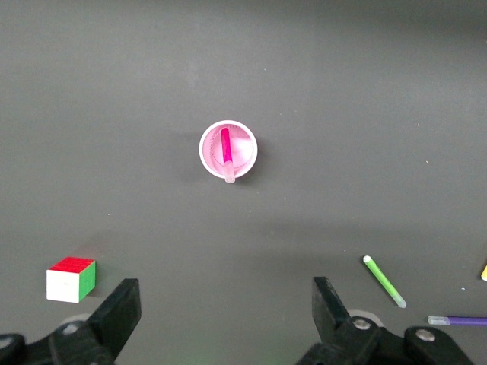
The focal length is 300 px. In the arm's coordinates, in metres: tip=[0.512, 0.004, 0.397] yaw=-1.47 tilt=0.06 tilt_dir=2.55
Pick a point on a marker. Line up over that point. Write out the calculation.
Marker: at (226, 146)
Going straight down, the gripper lands at: (248, 190)
Offset right in the image ≈ -0.030 m
Offset up in the image ≈ 0.084 m
Image right, in the arm's axes = (cos(yaw), sin(yaw)) = (cos(-1.47), sin(-1.47)) = (0.101, -0.995)
Image up, in the arm's axes = (-sin(yaw), cos(yaw)) = (0.995, 0.101)
Move = offset right × image right + offset up × image up = -0.030 × (0.101, -0.995) + 0.084 × (0.995, 0.101) = (0.081, 0.038) m
Goal = tip + move = (0.512, 0.004) + (0.081, 0.038) = (0.593, 0.042) m
Length of the move = √(0.081² + 0.038²) = 0.089 m
Already lined up (within 0.02 m)? 0.089 ≥ 0.02, so no
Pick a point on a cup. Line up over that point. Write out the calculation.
Cup: at (207, 152)
Going straight down, the gripper lands at: (248, 190)
Offset right in the image ≈ -0.064 m
Offset up in the image ≈ 0.075 m
Image right, in the arm's axes = (cos(yaw), sin(yaw)) = (cos(-1.47), sin(-1.47)) = (0.101, -0.995)
Image up, in the arm's axes = (-sin(yaw), cos(yaw)) = (0.995, 0.101)
Move = offset right × image right + offset up × image up = -0.064 × (0.101, -0.995) + 0.075 × (0.995, 0.101) = (0.068, 0.071) m
Goal = tip + move = (0.512, 0.004) + (0.068, 0.071) = (0.580, 0.075) m
Length of the move = √(0.068² + 0.071²) = 0.098 m
Already lined up (within 0.02 m)? 0.098 ≥ 0.02, so no
